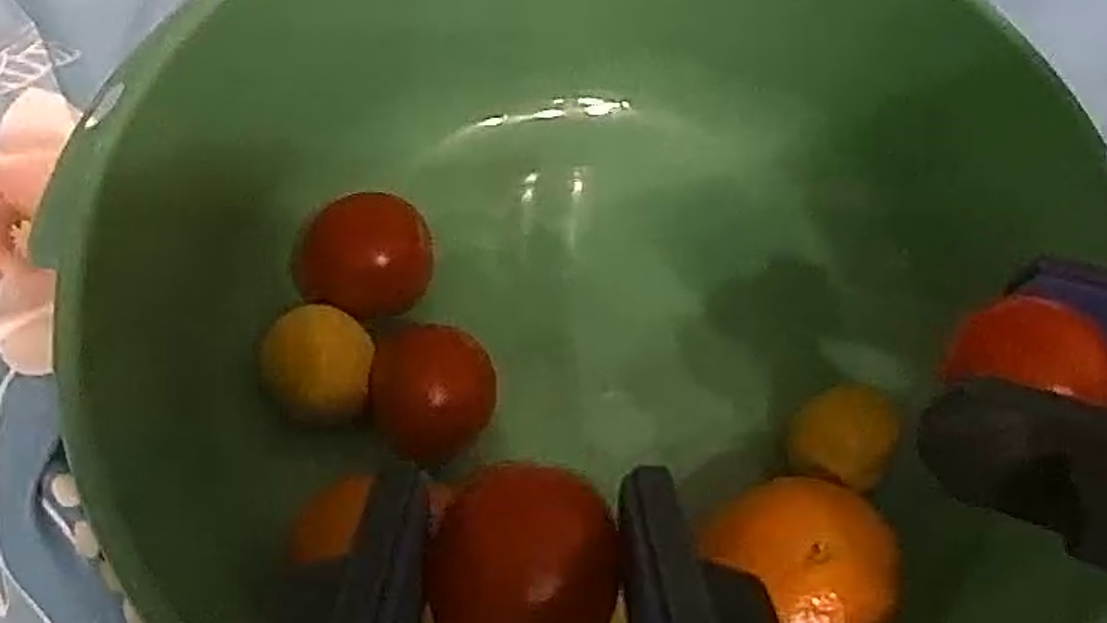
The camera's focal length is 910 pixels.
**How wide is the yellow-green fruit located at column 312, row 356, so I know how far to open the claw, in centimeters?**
around 2.5 centimeters

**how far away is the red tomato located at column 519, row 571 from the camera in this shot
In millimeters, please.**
around 105 millimeters

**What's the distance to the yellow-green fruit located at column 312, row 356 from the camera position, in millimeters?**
around 194 millimeters

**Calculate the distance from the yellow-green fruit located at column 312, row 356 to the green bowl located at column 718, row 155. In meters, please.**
around 0.120 meters

